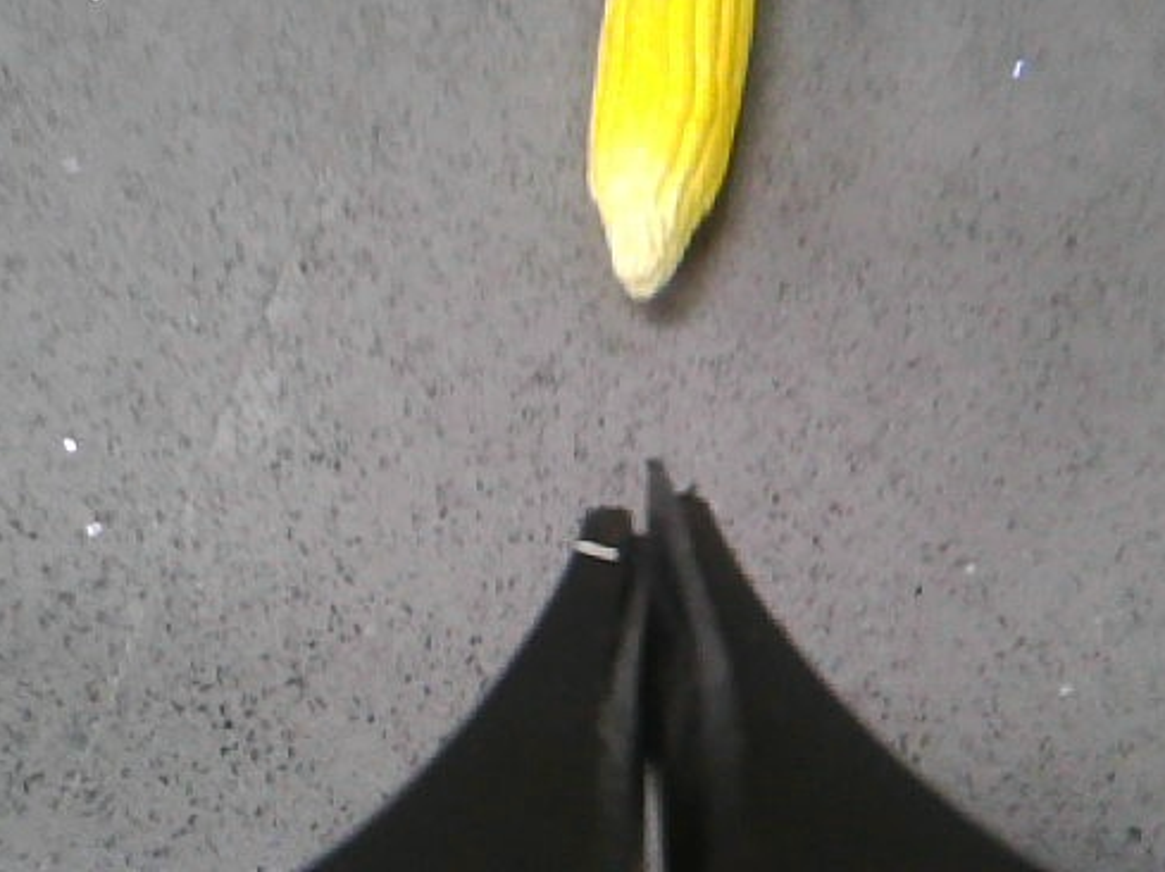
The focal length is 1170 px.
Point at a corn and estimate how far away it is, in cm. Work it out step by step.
Location: (677, 25)
Edge pixels: (596, 66), (742, 88)
Size in the image = √((742 - 596)² + (88 - 66)²) = 148 px
Real size ≈ 4.5 cm
Depth = focal length · real size / size in the image = 1170 · 4.5 / 148 = 35.6 cm
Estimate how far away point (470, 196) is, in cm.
37.1
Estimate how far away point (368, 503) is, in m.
0.304
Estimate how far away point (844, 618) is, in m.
0.287
